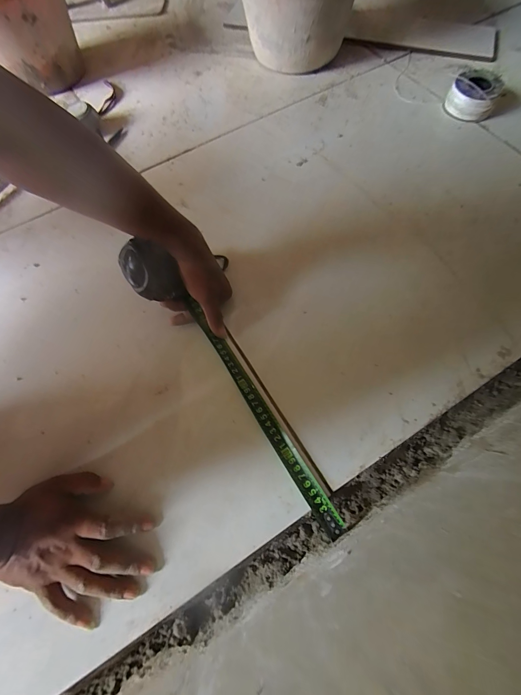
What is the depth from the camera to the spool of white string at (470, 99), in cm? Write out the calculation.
Edge pixels: (486, 70), (459, 120)
True size across the line of sight ≈ 10.4 cm
Size in pixels = √((486 - 459)² + (120 - 70)²) = 57 px
Focal length ≈ 300 px
Distance from the camera = focal length · true size / size in pixels = 300 · 10.4 / 57 = 54.7 cm
